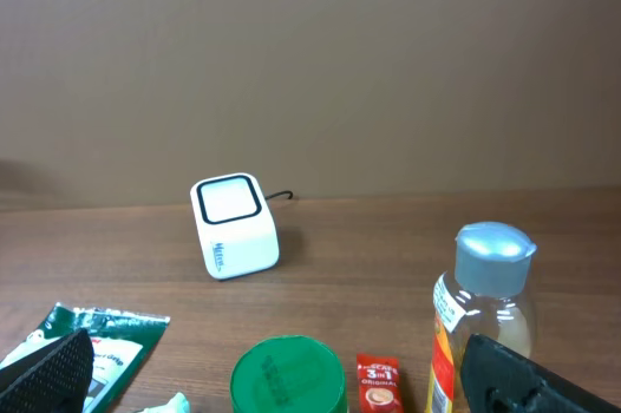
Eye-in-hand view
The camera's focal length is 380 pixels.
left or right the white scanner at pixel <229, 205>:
left
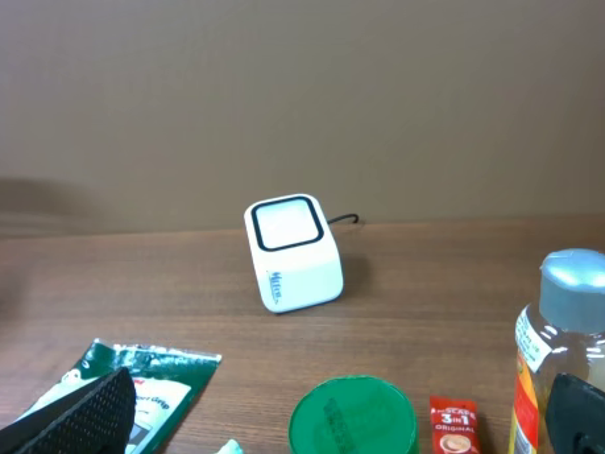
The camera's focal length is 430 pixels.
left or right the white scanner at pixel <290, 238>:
left
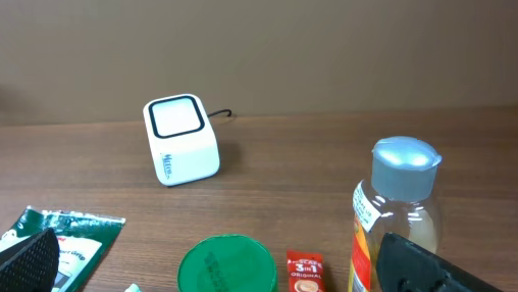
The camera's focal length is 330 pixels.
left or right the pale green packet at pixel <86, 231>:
left
